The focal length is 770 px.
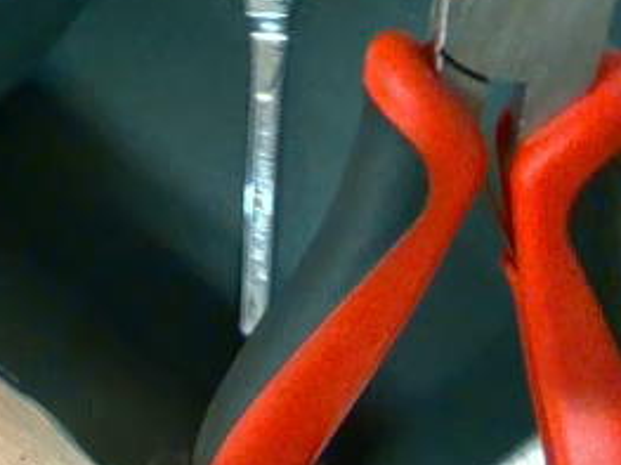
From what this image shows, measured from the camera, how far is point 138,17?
0.893 ft

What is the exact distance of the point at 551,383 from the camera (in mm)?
79

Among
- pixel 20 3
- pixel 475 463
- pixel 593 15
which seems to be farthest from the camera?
pixel 475 463

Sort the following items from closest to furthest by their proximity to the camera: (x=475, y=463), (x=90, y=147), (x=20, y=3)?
(x=20, y=3)
(x=475, y=463)
(x=90, y=147)

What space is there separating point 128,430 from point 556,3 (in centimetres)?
22.0

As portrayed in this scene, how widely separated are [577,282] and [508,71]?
21mm

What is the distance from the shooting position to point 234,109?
279mm

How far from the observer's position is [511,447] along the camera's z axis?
23.1 centimetres

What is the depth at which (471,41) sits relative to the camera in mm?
74

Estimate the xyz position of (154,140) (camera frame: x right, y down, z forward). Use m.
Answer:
(-0.059, -0.035, 0.285)

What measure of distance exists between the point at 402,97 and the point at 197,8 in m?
0.21

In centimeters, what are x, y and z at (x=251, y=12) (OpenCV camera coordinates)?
(-2.1, -7.6, 26.2)

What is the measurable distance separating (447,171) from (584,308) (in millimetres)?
19

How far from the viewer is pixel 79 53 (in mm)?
278

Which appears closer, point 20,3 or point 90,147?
point 20,3

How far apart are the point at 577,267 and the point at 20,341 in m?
0.21

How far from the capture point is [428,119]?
0.248 ft

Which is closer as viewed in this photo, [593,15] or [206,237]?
[593,15]

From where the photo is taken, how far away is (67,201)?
0.964 ft

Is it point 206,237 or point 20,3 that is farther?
point 206,237

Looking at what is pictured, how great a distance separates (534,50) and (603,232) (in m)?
0.02

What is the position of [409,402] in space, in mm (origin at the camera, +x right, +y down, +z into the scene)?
(38, 66, 304)

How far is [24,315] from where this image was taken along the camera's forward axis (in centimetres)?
26.2
